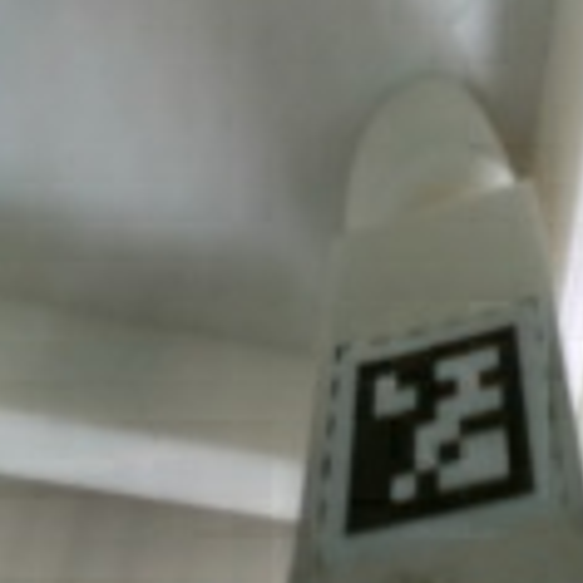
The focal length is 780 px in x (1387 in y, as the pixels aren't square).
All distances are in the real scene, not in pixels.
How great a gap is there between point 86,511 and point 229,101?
49 mm

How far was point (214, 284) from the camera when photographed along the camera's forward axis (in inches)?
6.09

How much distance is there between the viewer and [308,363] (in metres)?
0.157

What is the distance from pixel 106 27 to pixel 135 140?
0.040ft

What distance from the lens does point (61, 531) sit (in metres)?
0.143

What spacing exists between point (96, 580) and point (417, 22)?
80mm

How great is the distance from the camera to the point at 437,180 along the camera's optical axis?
13.1cm

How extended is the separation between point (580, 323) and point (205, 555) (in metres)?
0.071

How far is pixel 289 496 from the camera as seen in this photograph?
13.9 centimetres

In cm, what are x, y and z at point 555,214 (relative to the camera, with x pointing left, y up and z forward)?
(-4.5, 0.7, 12.8)

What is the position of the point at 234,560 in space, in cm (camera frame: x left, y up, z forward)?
(1.0, -2.8, 14.4)

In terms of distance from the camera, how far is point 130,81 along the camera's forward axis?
14.7 cm

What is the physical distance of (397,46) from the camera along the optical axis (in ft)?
0.475

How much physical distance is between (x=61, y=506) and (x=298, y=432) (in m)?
0.042

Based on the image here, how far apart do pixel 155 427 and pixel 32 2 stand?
0.154 feet

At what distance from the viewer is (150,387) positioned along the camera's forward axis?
0.481 ft

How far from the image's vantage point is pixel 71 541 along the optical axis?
14.2cm

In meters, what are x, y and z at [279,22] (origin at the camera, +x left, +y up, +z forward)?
(0.002, 0.028, 0.144)
